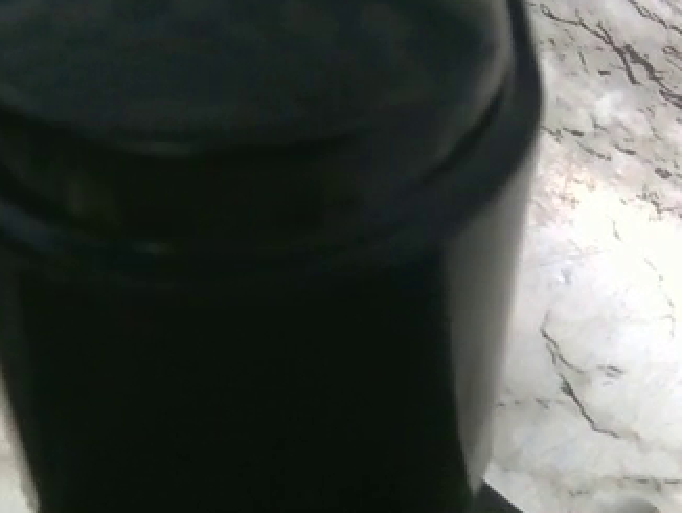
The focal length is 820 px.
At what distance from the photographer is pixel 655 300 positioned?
0.561 ft

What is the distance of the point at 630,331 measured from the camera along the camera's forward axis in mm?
172

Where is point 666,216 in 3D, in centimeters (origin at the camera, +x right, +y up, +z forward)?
(6.8, 0.8, 16.9)

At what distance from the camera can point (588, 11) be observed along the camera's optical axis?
0.167 m

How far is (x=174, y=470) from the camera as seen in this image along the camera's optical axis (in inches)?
2.36

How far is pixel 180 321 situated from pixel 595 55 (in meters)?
0.136

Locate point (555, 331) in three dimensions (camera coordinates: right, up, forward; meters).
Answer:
(0.046, -0.016, 0.174)

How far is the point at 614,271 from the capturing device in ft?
0.562

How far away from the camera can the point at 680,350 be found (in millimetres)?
172

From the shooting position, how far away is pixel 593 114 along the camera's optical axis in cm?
16.9

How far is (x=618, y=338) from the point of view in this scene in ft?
0.566

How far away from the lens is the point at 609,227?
0.559 ft

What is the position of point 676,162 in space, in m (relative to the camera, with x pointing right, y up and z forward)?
(0.069, 0.019, 0.168)
